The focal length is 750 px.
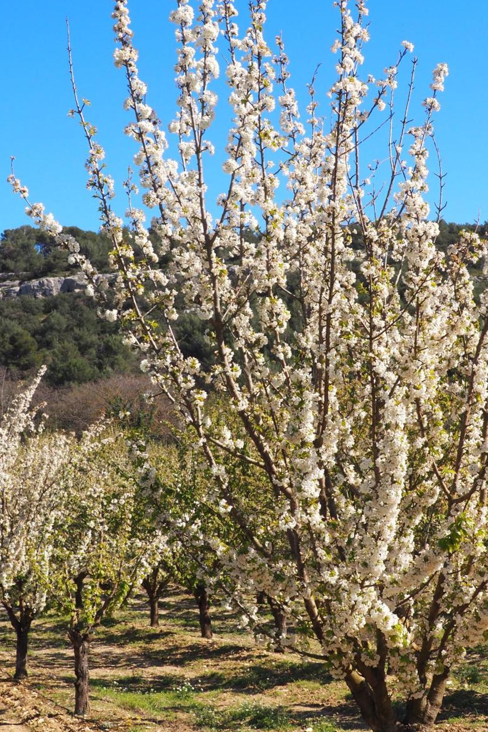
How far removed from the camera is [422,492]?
7.32 m

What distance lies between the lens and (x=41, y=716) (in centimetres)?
1428

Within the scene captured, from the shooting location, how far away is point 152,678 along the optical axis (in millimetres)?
19165

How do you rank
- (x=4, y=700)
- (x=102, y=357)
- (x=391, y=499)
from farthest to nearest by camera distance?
1. (x=102, y=357)
2. (x=4, y=700)
3. (x=391, y=499)

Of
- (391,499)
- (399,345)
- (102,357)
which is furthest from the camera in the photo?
(102,357)

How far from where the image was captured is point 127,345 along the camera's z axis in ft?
21.9

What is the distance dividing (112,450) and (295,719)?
18659 mm

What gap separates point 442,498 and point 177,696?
1206 centimetres

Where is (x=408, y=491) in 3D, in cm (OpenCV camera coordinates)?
(159, 122, 724)

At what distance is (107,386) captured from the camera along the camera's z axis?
54432 mm

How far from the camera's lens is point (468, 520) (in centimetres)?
596

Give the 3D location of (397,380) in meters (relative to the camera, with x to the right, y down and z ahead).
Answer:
(1.43, 0.14, 6.90)

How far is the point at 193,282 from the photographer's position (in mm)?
6479

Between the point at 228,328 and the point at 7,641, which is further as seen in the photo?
the point at 7,641

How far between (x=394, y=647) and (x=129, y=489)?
17.8 meters

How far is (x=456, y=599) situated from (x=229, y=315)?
125 inches

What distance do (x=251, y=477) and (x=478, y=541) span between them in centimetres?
1140

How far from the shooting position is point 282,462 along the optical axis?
8.23 m

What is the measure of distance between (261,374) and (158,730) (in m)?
9.86

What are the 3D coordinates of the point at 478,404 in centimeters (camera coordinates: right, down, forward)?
(218, 35, 690)

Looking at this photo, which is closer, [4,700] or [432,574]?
[432,574]

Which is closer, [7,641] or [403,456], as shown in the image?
[403,456]

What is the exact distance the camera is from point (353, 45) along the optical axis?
21.1 ft
